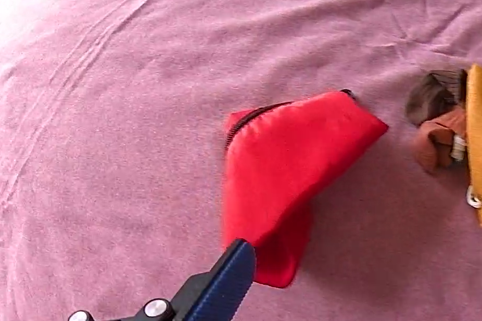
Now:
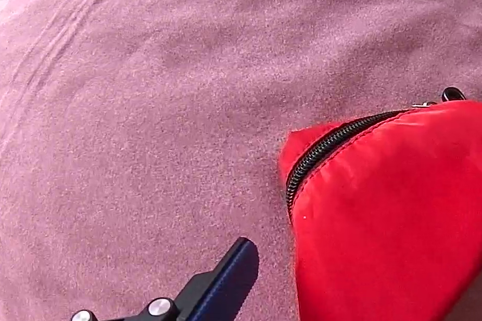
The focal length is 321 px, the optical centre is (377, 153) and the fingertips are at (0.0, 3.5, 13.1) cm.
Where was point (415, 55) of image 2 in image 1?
[322, 69]
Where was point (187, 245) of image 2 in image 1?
[169, 184]
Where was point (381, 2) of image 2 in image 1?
[304, 34]
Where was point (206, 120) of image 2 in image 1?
[187, 111]
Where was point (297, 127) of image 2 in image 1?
[237, 111]
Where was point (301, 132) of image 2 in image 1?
[237, 113]
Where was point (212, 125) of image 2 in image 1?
[190, 113]
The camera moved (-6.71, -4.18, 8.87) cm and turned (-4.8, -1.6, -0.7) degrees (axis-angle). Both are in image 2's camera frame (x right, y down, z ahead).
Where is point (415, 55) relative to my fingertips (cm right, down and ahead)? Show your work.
Match in image 1: (322, 69)
Lens distortion: small
Without the rotation = (322, 69) rotated by (4.8, 1.6, 0.7) degrees = (331, 39)
Disparity in x = 331 - 415 = -84 px
Pixels from centre = 331 - 377 = -46 px
Depth = (focal length * move right - pixels from centre * move ahead) / disparity = (321 * (-6.71) - (-46) * 8.87) / (-84) = (-2153.91 - (-408.02)) / (-84) = -1745.89 / (-84) = 20.8 cm
Right of the camera ≈ 2.5 cm
Down from the camera ≈ -6.6 cm
From the fingertips = (right, down, depth) - fingertips = (2.5, -6.6, 20.8) - (0.0, 3.5, 13.1) = (2.5, -10.1, 7.7) cm
Between the fingers? no
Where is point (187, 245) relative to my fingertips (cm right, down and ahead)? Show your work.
Match in image 1: (169, 184)
Lens distortion: too large to triangulate
Estimated depth ≈ 13.7 cm
Right of the camera ≈ -9.6 cm
Down from the camera ≈ 4.7 cm
From the fingertips = (right, down, depth) - fingertips = (-9.6, 4.7, 13.7) - (0.0, 3.5, 13.1) = (-9.6, 1.2, 0.6) cm
Between the fingers? no
